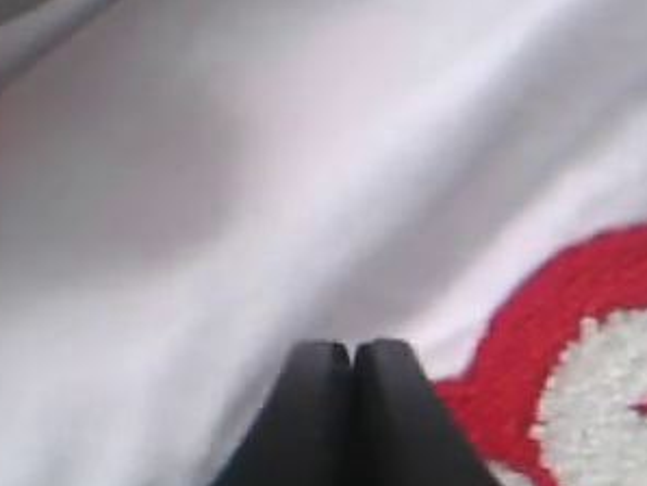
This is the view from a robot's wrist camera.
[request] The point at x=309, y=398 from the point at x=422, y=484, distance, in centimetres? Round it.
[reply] About 2 centimetres, straight-line.
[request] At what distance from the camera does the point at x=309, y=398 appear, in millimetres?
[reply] About 102 millimetres from the camera.
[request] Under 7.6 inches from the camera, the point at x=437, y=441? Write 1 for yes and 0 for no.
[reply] 1
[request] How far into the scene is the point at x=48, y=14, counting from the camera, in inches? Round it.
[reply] It's about 7 inches away.
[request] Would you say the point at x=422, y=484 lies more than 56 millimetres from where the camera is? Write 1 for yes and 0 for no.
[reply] 1
